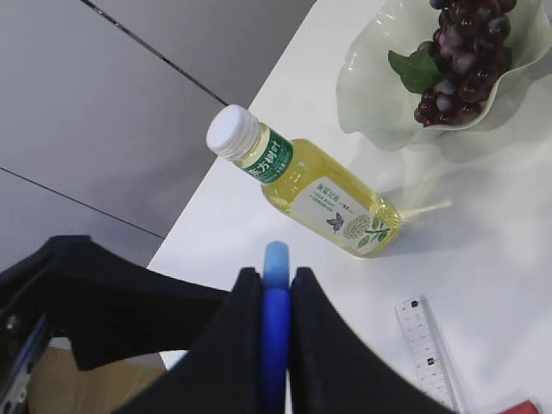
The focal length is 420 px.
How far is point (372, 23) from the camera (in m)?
0.505
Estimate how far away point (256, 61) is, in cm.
113.2
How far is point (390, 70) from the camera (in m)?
0.500
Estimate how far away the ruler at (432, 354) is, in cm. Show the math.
Physical size ≈ 2.6 cm
Edges: (414, 360), (445, 351)
Size in the image = sqrt((445 - 414)^2 + (360 - 351)^2) = 32 px
Depth = focal length * physical size / size in the image = 420 * 2.6 / 32 = 34.1 cm
